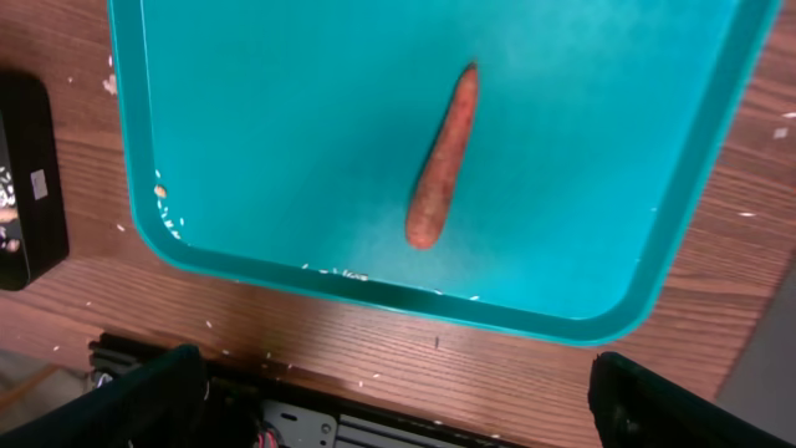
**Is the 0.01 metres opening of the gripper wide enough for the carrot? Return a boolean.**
false

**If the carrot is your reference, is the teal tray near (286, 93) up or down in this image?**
up

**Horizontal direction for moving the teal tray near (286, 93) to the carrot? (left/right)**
right

